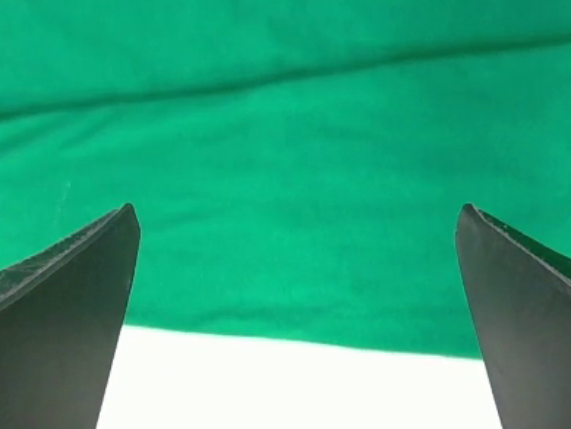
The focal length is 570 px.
Are the gripper fingertips closer than 10 cm to the green cloth at 299,24?

No

